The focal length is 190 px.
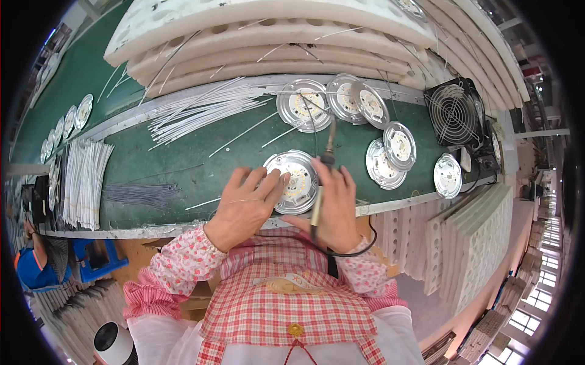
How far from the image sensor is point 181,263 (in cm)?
22.0

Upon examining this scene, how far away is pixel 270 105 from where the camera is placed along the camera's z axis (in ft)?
1.001

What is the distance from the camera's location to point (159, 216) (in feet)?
0.928

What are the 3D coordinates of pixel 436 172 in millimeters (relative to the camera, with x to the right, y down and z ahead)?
(355, -45, 357)

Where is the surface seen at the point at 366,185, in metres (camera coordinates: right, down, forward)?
(0.143, -0.010, 0.337)

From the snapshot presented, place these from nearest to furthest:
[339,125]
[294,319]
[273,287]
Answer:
1. [294,319]
2. [273,287]
3. [339,125]

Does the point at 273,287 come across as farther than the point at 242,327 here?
Yes

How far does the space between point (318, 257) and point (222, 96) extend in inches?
15.05

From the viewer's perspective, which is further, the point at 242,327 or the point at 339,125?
the point at 339,125

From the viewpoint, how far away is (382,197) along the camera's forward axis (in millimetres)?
342

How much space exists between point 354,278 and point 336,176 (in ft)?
0.579

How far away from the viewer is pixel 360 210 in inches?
13.26

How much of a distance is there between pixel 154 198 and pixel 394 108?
1.711 feet

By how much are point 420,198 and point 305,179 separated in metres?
0.278

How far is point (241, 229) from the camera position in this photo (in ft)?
0.806

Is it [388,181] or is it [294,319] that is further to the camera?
[388,181]

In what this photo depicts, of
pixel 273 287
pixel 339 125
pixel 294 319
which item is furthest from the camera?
pixel 339 125

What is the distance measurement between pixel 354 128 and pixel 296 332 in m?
0.348

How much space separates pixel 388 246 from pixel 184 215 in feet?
3.301

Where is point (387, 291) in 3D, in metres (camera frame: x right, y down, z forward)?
(0.188, 0.198, 0.294)

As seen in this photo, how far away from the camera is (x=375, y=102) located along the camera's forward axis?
0.318 meters

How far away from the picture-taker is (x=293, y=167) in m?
0.313

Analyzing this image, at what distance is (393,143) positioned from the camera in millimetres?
332
